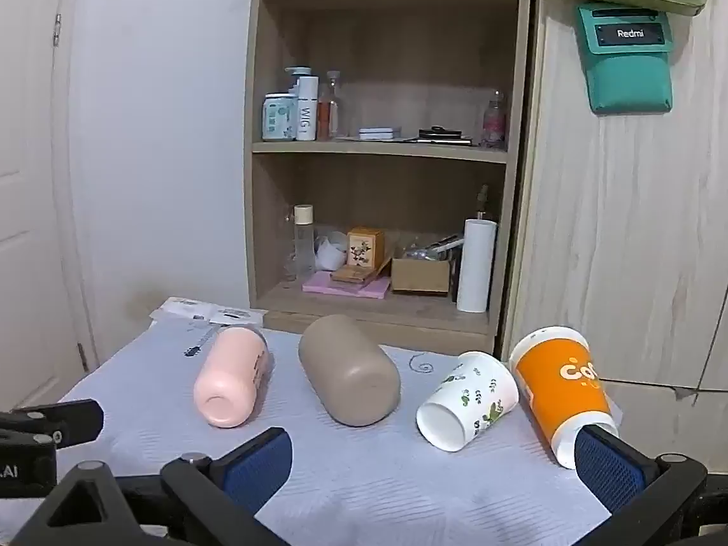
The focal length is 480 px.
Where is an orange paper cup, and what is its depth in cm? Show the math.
Position in the image: (552, 362)
Edge pixels: (532, 410), (598, 378)
Size in pixels = √((598 - 532)² + (410 - 378)²) = 73 px
Physical size ≈ 7.0 cm
Depth = focal length · physical size / size in pixels = 480 · 7.0 / 73 = 46.0 cm
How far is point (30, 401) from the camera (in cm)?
109.4
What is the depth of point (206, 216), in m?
1.220
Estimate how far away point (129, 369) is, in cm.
48.5
